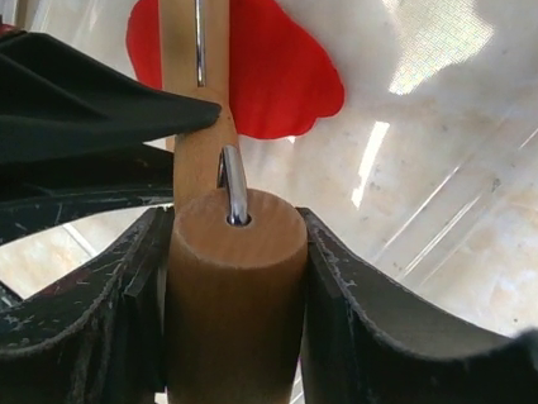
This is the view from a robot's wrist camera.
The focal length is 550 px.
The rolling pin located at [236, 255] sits 4 centimetres from the gripper's fingertips.
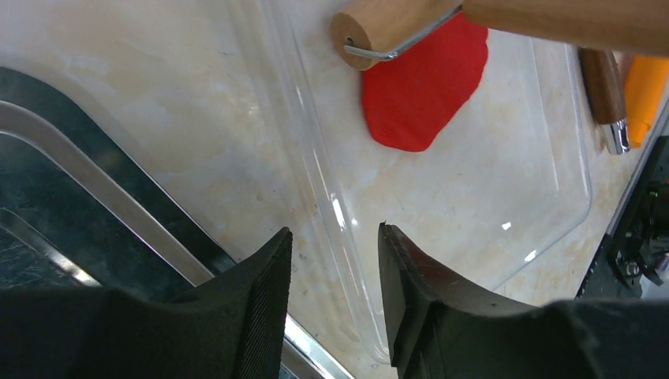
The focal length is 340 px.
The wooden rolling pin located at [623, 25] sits 13 centimetres from the gripper's fingertips.
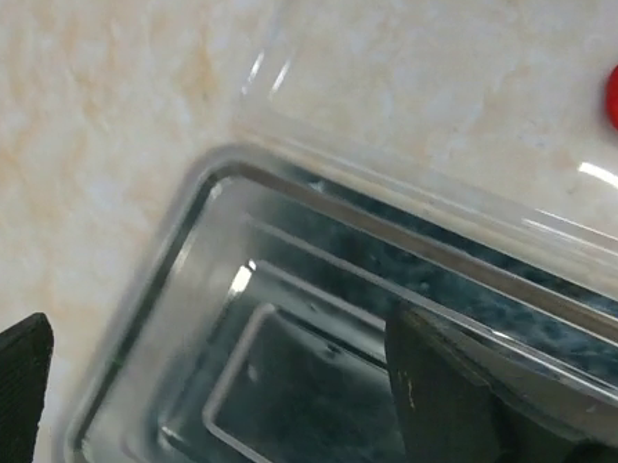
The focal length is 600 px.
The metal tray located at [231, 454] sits 24 centimetres from the gripper's fingertips.
